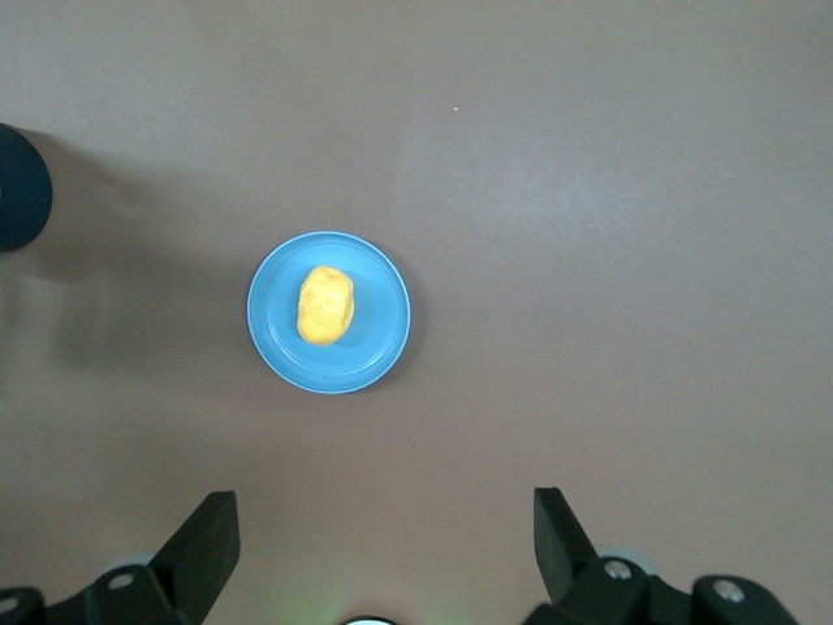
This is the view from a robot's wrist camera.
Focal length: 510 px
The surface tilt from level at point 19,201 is 83 deg.
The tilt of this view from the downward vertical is 10 deg.
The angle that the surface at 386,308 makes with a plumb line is 81 deg.
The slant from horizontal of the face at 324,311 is 5 deg.
